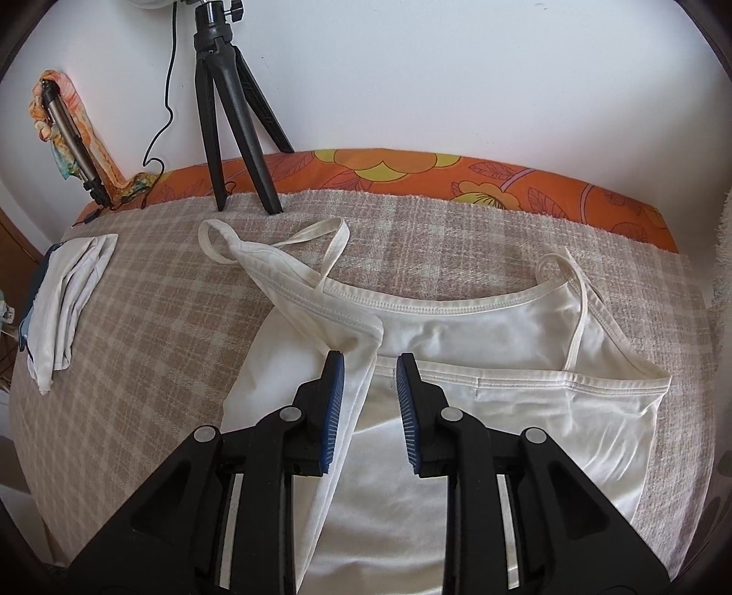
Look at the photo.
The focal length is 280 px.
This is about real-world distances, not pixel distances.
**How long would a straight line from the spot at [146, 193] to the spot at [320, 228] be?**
34.2 cm.

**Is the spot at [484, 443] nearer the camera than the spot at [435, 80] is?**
Yes.

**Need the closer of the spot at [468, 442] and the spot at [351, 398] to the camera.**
The spot at [468, 442].

